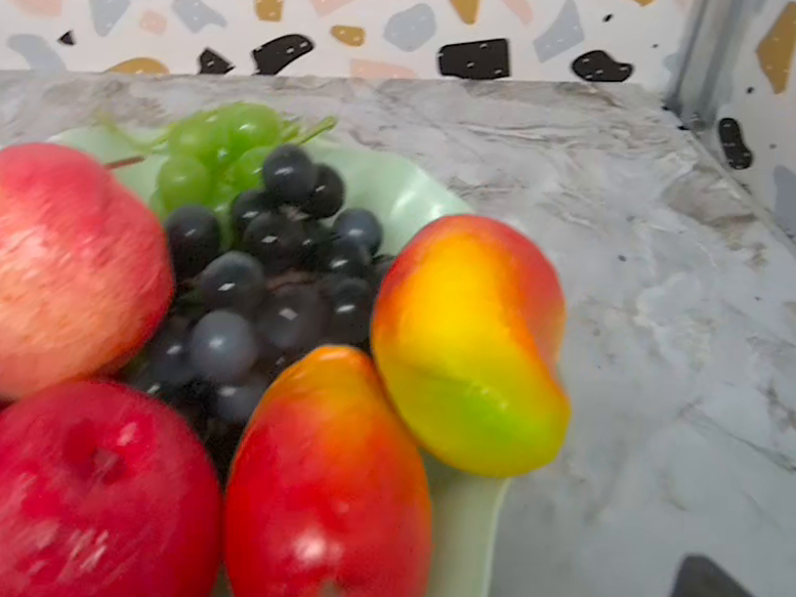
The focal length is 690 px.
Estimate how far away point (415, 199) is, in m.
0.26
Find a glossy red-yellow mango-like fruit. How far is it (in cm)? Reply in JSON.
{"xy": [467, 329], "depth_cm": 15.5}
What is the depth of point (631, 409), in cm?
26.4
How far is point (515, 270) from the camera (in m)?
0.17
